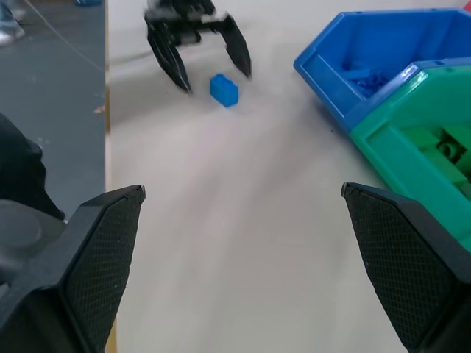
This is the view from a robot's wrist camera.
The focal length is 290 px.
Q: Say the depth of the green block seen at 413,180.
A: 18.9 centimeters
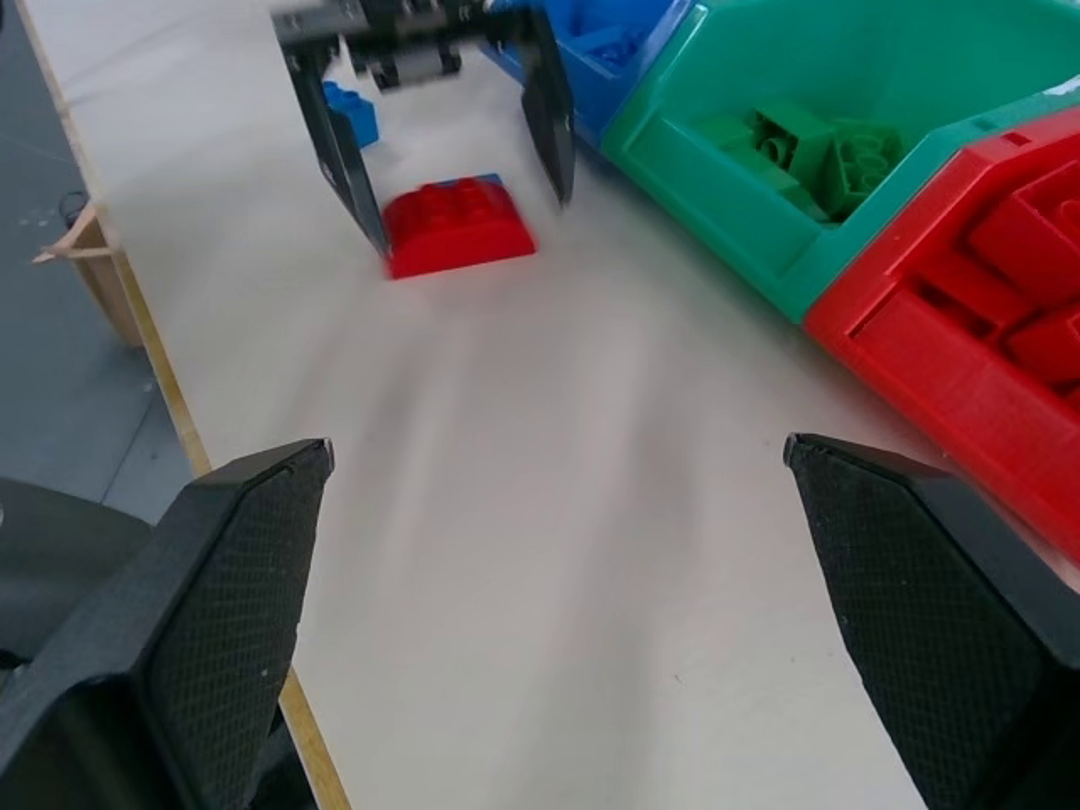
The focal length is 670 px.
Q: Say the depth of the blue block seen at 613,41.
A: 33.7 centimeters
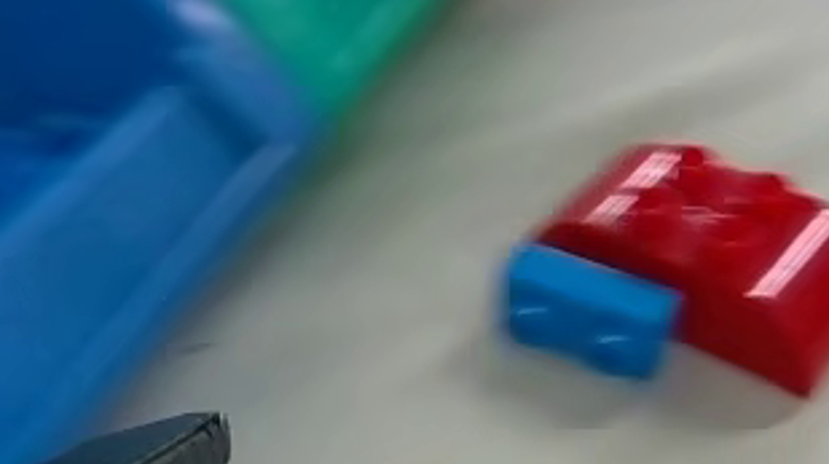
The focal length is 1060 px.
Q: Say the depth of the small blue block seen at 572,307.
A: 19.1 centimeters
